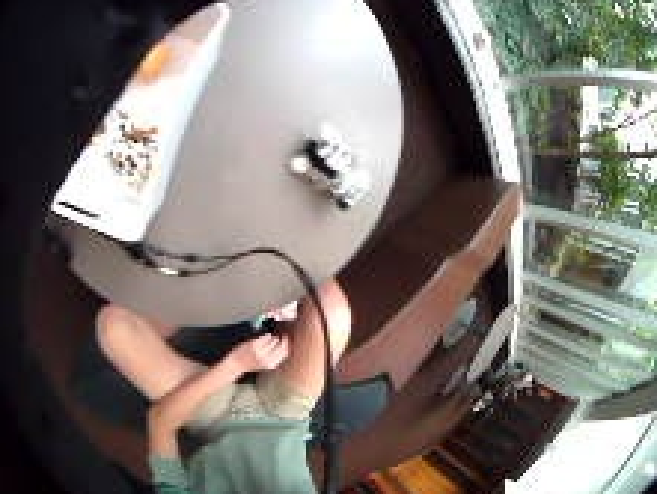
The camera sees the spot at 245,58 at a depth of 31.9 centimeters.
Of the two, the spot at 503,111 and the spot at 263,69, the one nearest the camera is the spot at 263,69.
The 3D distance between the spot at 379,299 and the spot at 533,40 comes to 156.4 centimeters.
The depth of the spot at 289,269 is 51.9 centimeters.
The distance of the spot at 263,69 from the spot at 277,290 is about 47.1 centimeters.
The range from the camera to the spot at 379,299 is 94.5 centimeters.
